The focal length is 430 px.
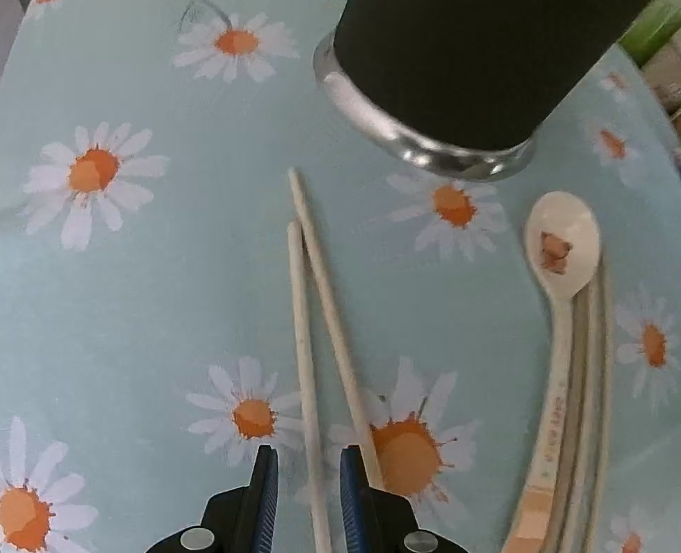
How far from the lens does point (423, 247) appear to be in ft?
0.545

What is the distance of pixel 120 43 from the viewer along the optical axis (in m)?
0.179

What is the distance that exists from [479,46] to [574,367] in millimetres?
132

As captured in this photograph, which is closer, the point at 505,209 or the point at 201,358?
the point at 201,358

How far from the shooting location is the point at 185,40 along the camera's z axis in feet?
0.610

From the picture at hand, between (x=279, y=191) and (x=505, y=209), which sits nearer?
(x=279, y=191)

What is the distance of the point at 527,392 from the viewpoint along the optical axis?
154 mm

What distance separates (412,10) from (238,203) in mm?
96

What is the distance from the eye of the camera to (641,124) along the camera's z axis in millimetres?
261

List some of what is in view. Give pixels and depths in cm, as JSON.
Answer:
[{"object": "cream spoon", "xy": [558, 251], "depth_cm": 18.1}]

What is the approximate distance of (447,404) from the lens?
14.5 cm

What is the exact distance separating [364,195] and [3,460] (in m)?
0.167

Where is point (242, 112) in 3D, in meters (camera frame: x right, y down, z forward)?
(-0.040, -0.072, 0.173)

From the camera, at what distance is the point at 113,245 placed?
5.50 inches

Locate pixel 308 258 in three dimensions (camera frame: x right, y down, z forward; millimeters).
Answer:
(-11, -7, 154)

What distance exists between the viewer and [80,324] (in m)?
0.127
